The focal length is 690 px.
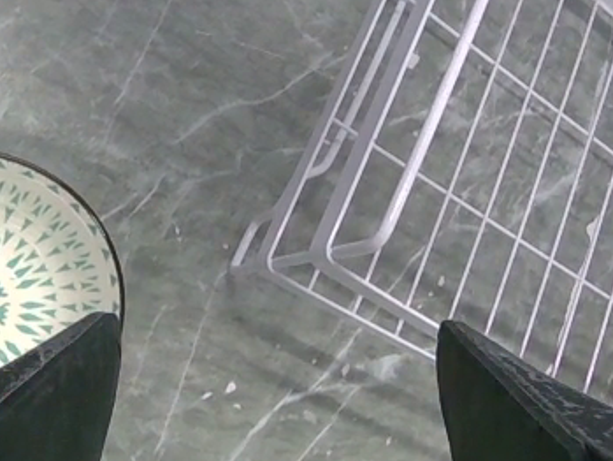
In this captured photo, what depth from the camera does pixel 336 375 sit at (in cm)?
37.5

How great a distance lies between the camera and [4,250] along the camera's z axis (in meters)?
0.29

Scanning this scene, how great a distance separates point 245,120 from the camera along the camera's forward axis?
0.36m

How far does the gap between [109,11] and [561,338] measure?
1.106 feet

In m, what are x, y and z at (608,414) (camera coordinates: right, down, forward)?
(0.041, 0.025, 0.093)

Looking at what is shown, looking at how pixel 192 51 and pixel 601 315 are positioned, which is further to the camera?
pixel 601 315

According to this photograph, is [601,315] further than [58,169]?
Yes

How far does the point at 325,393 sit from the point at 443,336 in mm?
236

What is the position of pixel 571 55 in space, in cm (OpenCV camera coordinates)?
(18.4, -12.1, 48.3)

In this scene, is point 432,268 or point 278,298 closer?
point 278,298

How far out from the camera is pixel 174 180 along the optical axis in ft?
1.13

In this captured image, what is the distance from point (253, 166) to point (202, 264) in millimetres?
60

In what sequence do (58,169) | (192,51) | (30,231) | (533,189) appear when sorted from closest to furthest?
(30,231) → (58,169) → (192,51) → (533,189)

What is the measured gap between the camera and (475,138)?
1.430 ft

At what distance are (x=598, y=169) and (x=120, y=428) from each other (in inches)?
14.15

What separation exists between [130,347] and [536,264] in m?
0.27

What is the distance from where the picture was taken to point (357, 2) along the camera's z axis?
1.331 feet

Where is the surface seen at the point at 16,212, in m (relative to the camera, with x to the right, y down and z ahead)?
(-0.121, -0.008, 0.282)

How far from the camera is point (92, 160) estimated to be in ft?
1.07

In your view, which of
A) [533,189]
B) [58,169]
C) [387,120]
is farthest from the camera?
[533,189]

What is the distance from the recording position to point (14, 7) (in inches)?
12.51

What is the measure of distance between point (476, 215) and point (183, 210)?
188 mm

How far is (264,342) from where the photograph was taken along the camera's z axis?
358mm
